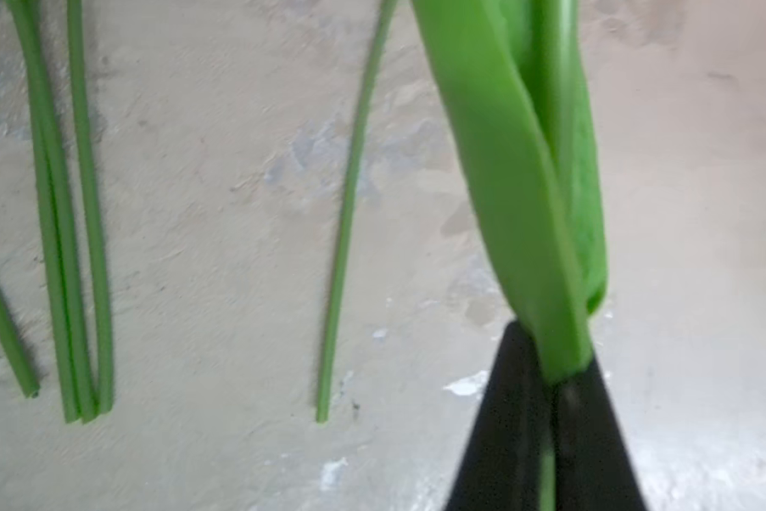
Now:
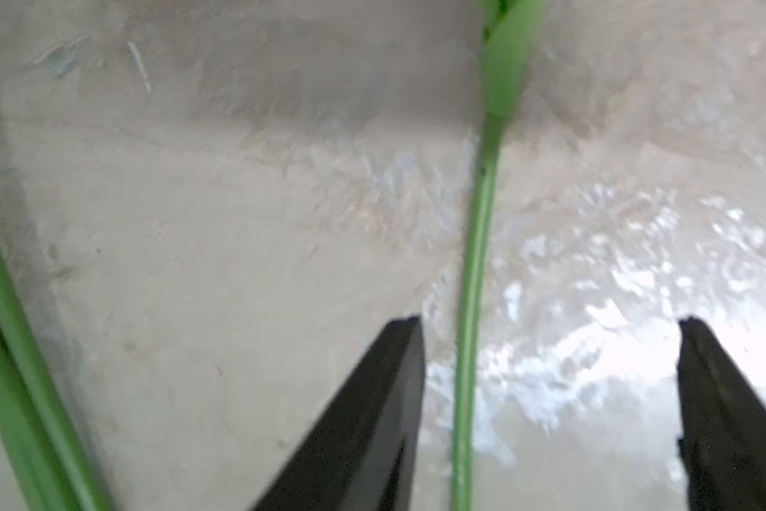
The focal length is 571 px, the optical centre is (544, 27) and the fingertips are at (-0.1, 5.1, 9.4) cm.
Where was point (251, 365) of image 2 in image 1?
[223, 138]
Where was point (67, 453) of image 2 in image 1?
[85, 187]
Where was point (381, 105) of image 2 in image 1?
out of view
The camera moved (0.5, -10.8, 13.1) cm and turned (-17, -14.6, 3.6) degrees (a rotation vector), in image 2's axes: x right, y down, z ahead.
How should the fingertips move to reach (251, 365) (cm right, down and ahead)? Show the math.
Same point in image 1: (223, 138)
Lens distortion: small
Corrected for the turn = (223, 138) rotated by (17, 14.6, -3.6) degrees = (399, -23)
Disparity in y = -23 - 365 = -388 px
Pixels from centre = -23 - 27 = -50 px
Depth = (focal length * move down - pixels from centre * move ahead) / disparity = (571 * (-10.8) - (-50) * 13.1) / (-388) = (-6166.8 - (-655)) / (-388) = -5511.8 / (-388) = 14.2 cm
Right of the camera: about -7.3 cm
Down from the camera: about 7.9 cm
Offset = (right, down, depth) - fingertips = (-7.3, 7.9, 14.2) - (-0.1, 5.1, 9.4) = (-7.2, 2.8, 4.8) cm
Would the fingertips close on that exact spot? no
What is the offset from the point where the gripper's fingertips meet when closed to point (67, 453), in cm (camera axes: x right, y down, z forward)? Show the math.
Same point in image 1: (85, 187)
Lens distortion: small
Corrected for the turn = (85, 187) rotated by (17, 14.6, -3.6) degrees = (303, 22)
Disparity in y = 22 - 453 = -431 px
Pixels from centre = 22 - 27 = -5 px
Depth = (focal length * move down - pixels from centre * move ahead) / disparity = (571 * (-10.8) - (-5) * 13.1) / (-431) = (-6166.8 - (-65.5)) / (-431) = -6101.3 / (-431) = 14.2 cm
Right of the camera: about -11.9 cm
Down from the camera: about 10.0 cm
Offset = (right, down, depth) - fingertips = (-11.9, 10.0, 14.2) - (-0.1, 5.1, 9.4) = (-11.8, 4.9, 4.8) cm
Would the fingertips close on that exact spot? no
